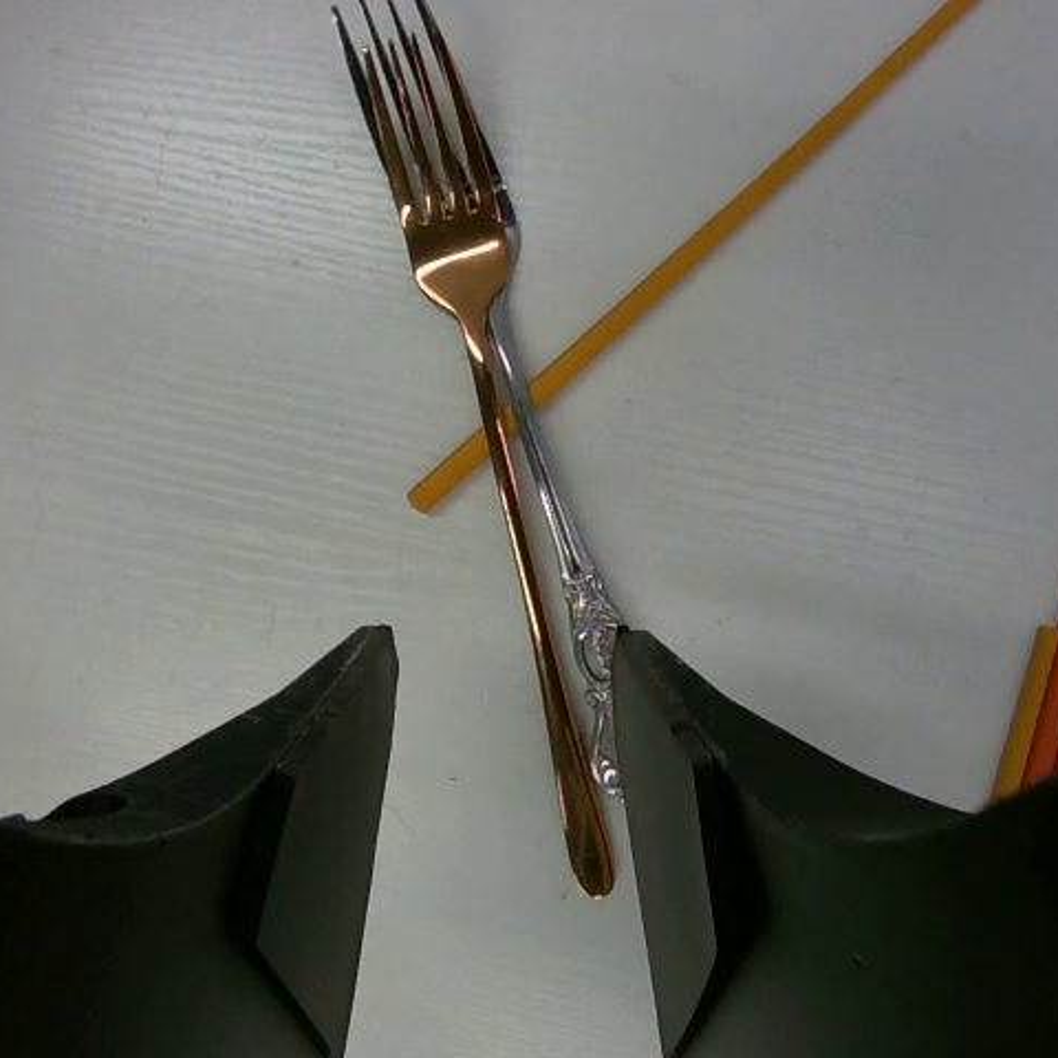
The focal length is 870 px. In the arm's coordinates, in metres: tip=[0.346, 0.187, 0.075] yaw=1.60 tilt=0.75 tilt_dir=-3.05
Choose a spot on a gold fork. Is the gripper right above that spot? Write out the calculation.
Gold fork: pixel (450, 219)
Spot straight below the gripper: (521, 580)
Error right in the picture ~ -0.016 m
Error up in the picture ~ 0.088 m
Picture right, in the arm's axes = (cos(yaw), sin(yaw)) = (cos(1.60), sin(1.60)) = (-0.029, 1.000)
Picture up, in the arm's axes = (-sin(yaw), cos(yaw)) = (-1.000, -0.029)
Move = error right * picture right + error up * picture up = -0.016 * (-0.029, 1.000) + 0.088 * (-1.000, -0.029) = (-0.088, -0.019) m
Target = tip + move = (0.346, 0.187) + (-0.088, -0.019) = (0.258, 0.168) m
Distance to move = sqrt((-0.088)**2 + (-0.019)**2) = 0.090 m
Lined up (within 0.02 m)? 0.090 >= 0.02, so no
